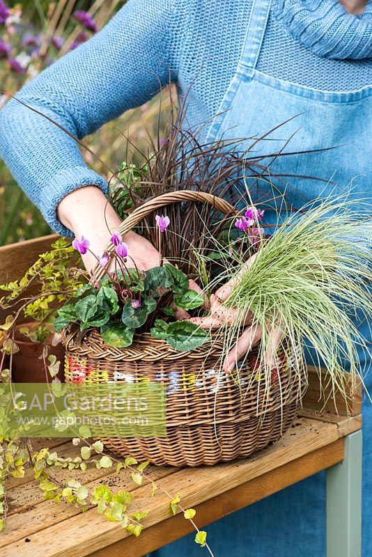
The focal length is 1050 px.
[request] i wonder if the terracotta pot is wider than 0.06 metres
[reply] yep
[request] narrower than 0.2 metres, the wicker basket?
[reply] nope
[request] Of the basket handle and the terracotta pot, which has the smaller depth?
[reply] basket handle
